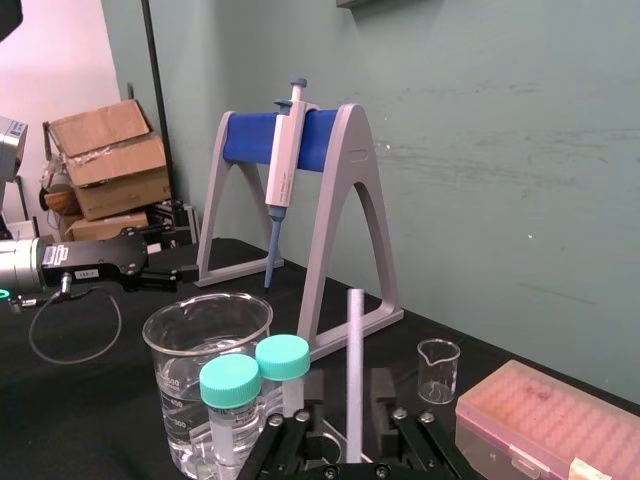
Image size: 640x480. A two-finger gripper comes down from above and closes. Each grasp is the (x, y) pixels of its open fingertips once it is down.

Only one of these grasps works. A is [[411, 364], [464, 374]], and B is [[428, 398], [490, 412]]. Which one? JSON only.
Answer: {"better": "A", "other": "slips"}

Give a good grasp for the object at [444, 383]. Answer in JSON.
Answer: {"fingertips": [[405, 371], [468, 381]]}

